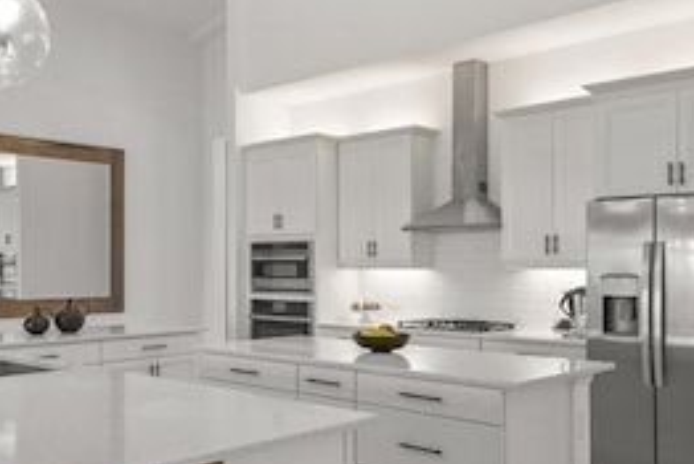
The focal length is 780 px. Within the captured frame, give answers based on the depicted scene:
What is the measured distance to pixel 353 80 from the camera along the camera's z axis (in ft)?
20.1

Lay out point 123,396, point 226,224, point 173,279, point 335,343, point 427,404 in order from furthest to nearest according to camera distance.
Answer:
point 173,279
point 226,224
point 335,343
point 427,404
point 123,396

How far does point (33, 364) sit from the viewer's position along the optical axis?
3.33 m

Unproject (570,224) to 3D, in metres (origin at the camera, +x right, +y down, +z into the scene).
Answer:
(1.35, -0.04, 5.15)

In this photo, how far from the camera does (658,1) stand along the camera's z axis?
4.66m

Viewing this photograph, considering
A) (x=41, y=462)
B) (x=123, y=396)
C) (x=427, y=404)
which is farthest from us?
(x=427, y=404)

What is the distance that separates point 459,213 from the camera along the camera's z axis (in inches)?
224

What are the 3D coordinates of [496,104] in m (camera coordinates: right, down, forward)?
(1.03, -0.90, 5.90)

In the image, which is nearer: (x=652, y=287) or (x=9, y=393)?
(x=9, y=393)

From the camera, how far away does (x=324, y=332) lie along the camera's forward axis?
595 centimetres

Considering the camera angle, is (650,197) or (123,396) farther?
(650,197)

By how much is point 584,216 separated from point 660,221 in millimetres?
675

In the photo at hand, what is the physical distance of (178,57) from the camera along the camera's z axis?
317 inches

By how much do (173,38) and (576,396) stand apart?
5.97 m

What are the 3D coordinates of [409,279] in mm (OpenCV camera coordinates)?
(450, 385, 6325)

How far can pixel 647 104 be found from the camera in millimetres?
4598

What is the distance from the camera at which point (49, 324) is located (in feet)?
15.5

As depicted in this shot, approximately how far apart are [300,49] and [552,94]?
5.94 feet

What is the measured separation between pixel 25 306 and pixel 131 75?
8.24ft

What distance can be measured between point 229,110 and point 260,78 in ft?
1.47

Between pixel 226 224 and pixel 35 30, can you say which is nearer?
pixel 35 30

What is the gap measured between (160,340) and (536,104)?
2.94 m

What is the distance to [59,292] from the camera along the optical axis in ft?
22.5
